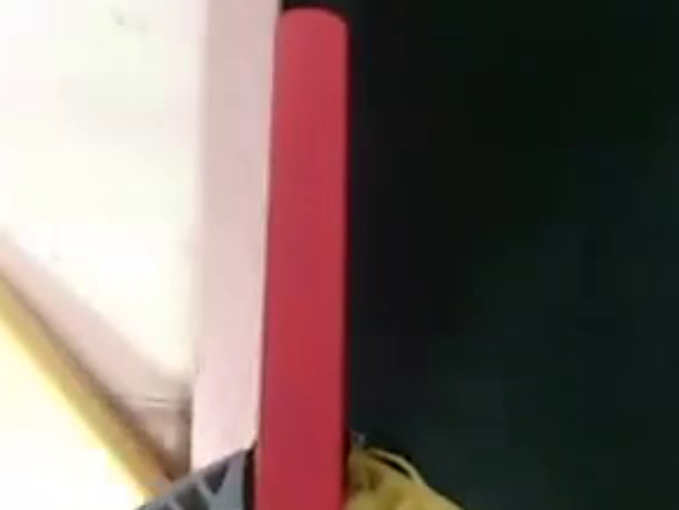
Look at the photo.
What distance is the wooden tray at <243, 85> from the camera at? A rough figure will do. Don't use digits.
Answer: fifteen centimetres
How far away from the viewer does the spot at pixel <393, 294> sit? A rough figure will do. Don't use digits.
Answer: eighteen centimetres
Please report the distance between the lens and the spot at pixel <647, 217>. A rough figure will do. Don't use digits.
Answer: seventeen centimetres
Is the spot at pixel <229, 499> further back in the scene than the spot at pixel <525, 341>? Reply YES or NO.
Answer: NO
